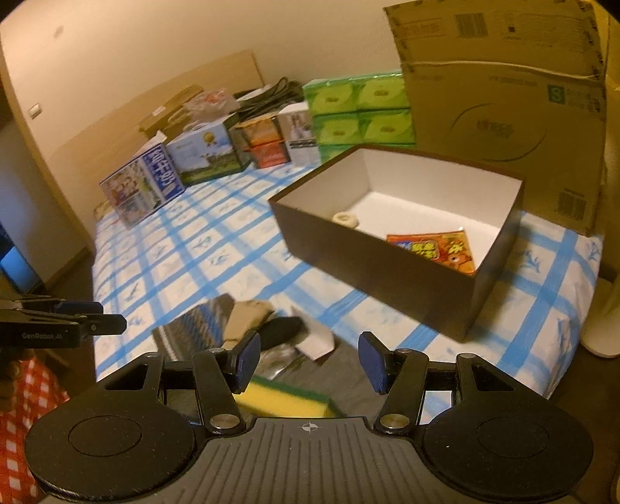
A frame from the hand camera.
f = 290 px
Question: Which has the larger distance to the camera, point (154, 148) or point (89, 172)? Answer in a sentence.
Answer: Comparing how far point (154, 148) and point (89, 172) are from the camera, the farther is point (89, 172).

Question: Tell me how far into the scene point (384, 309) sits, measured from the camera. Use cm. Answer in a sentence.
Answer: Looking through the camera, point (384, 309) is about 39.0 centimeters away.

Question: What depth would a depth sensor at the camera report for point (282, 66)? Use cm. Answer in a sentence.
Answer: As far as I can tell, point (282, 66) is 147.7 centimeters from the camera.

